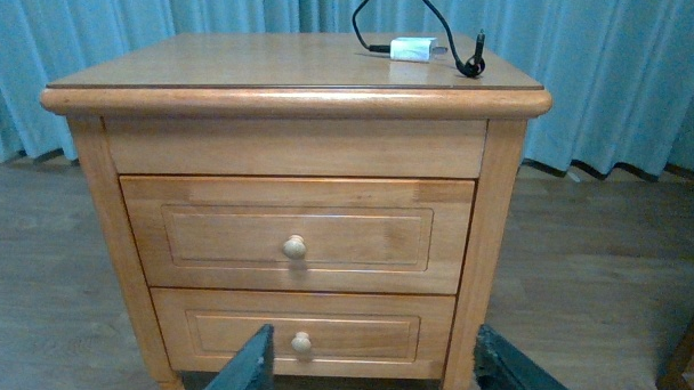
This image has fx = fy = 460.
Would a 0.17m advance of the TCP along its approach vector fall short of the uppermost honey-coloured wooden drawer @ <297, 238>? (Y/N)
=> Y.
how much to nudge the hand left or right for the whole honey-coloured wooden nightstand @ <296, 91>
=> 0.040m to the left.
How far to the side of the end effector does the uppermost honey-coloured wooden drawer @ <297, 238> lie?
=> 0.044m to the left.
